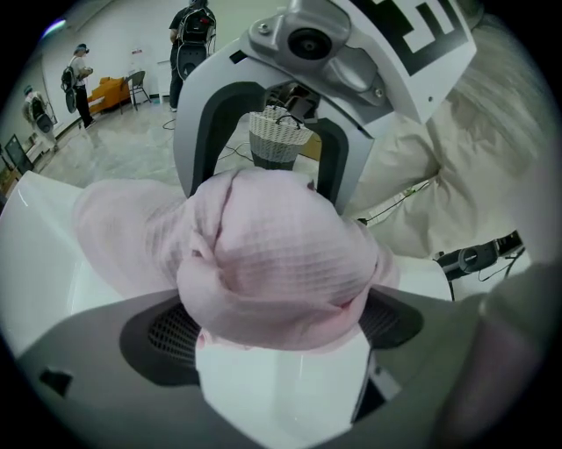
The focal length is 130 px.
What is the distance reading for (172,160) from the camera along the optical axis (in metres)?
0.836

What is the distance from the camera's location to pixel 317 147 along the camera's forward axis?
118.4 centimetres
